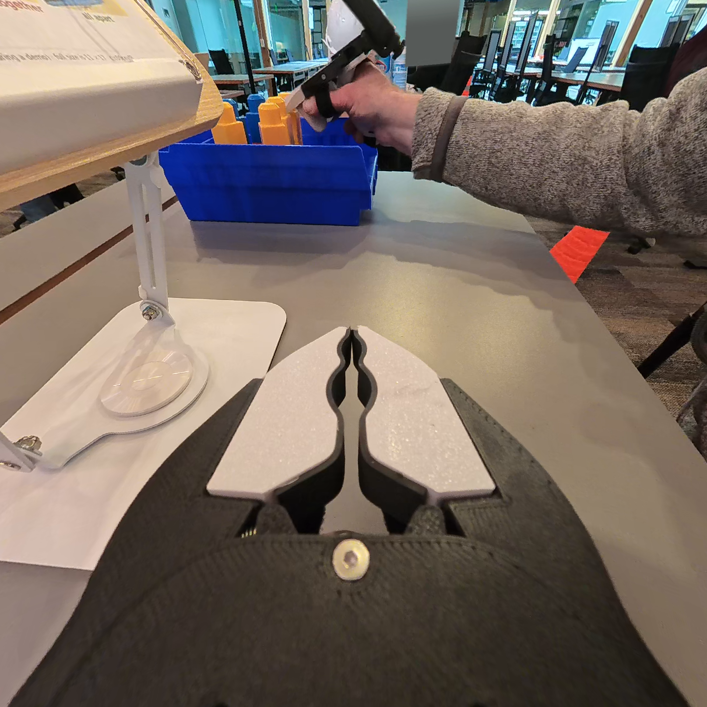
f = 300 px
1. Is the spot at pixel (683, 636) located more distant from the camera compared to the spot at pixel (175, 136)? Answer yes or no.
No.
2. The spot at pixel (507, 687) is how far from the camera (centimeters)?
~3.7 cm.
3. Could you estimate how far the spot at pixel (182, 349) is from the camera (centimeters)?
~25.0 cm.
